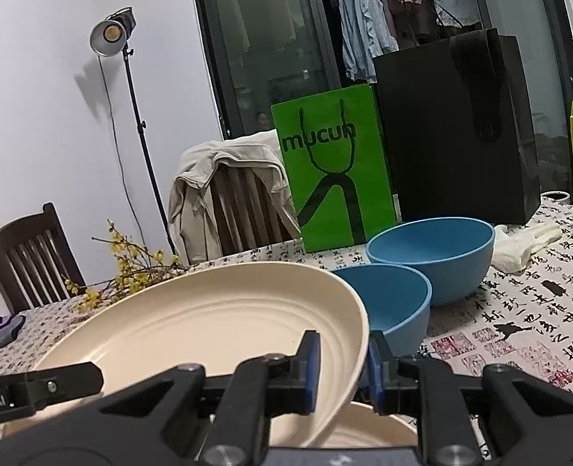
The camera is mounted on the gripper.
### How much distance separates the camera from the spot at (117, 63)?
roughly 1.78 m

### Which is farther from the spot the photo was taken from, the spot at (455, 68) or the spot at (83, 53)?
the spot at (83, 53)

### Taking the spot at (403, 203) as the closer one, how much farther is the spot at (291, 218)?
roughly 0.65 m

### Depth of the spot at (218, 94) from the viewer?
roughly 2.10 m

### depth of the spot at (307, 0)
roughly 2.00 m

### what is distance between the spot at (83, 53) and the spot at (455, 68)
roughly 1.92 m

### Distance between the spot at (291, 218) and the spot at (117, 63) please
roughly 1.29 m

